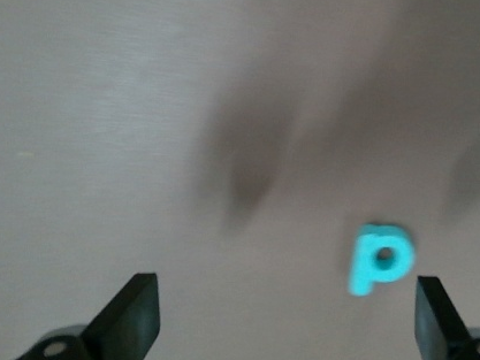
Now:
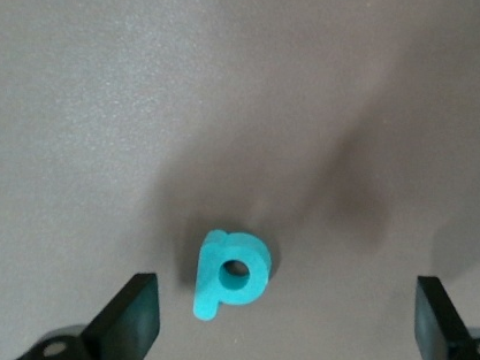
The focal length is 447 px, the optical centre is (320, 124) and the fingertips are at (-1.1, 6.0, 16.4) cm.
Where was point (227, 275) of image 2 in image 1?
[376, 259]
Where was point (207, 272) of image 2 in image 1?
[363, 257]
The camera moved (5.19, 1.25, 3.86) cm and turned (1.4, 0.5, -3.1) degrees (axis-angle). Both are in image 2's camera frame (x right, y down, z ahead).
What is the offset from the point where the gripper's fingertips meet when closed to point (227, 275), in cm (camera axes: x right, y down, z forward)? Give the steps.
Same point in image 1: (376, 259)
Lens distortion: small
With the camera's turn undone = (376, 259) rotated by (-1.4, -0.5, 3.1) degrees = (365, 274)
Disparity in x = 365 - 227 = 138 px
Pixels from centre = 365 - 320 = 45 px
Depth = (focal length * move right - pixels from centre * move ahead) / disparity = (447 * 5.19 - 45 * 3.86) / 138 = (2319.93 - 173.7) / 138 = 2146.23 / 138 = 15.6 cm
Right of the camera = (x - centre x) * depth / focal length = (227 - 320) * 15.6 / 447 = -3.2 cm
Down from the camera = (y - centre y) * depth / focal length = (275 - 124) * 15.6 / 447 = 5.3 cm
From the fingertips = (right, down, depth) - fingertips = (-3.2, 5.3, 15.6) - (-1.1, 6.0, 16.4) = (-2.1, -0.7, -0.8) cm
Is that point where the fingertips would close? maybe
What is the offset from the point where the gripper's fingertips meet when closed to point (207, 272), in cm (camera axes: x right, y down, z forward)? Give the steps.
Same point in image 1: (363, 257)
Lens distortion: small
With the camera's turn undone = (363, 257) rotated by (-1.4, -0.5, 3.1) degrees = (352, 271)
Disparity in x = 352 - 207 = 145 px
Pixels from centre = 352 - 320 = 32 px
Depth = (focal length * move right - pixels from centre * move ahead) / disparity = (447 * 5.19 - 32 * 3.86) / 145 = (2319.93 - 123.52) / 145 = 2196.41 / 145 = 15.1 cm
Right of the camera = (x - centre x) * depth / focal length = (207 - 320) * 15.1 / 447 = -3.8 cm
Down from the camera = (y - centre y) * depth / focal length = (272 - 124) * 15.1 / 447 = 5.0 cm
From the fingertips = (right, down, depth) - fingertips = (-3.8, 5.0, 15.1) - (-1.1, 6.0, 16.4) = (-2.7, -1.0, -1.3) cm
Is that point where the fingertips would close? maybe
